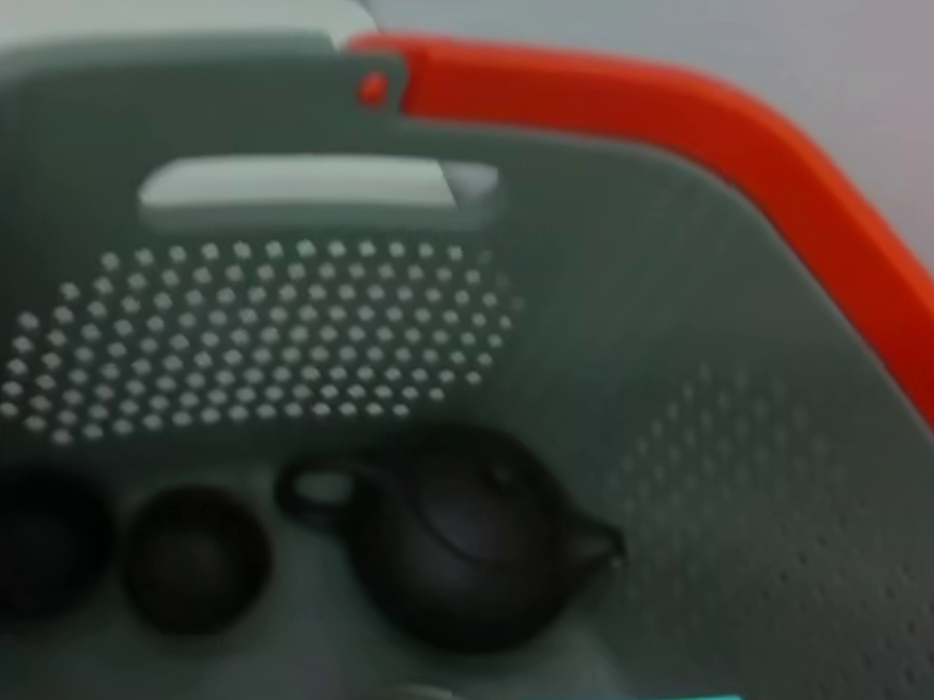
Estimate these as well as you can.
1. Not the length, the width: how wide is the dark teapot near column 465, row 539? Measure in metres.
0.08 m.
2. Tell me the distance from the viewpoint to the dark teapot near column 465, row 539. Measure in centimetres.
42 cm.
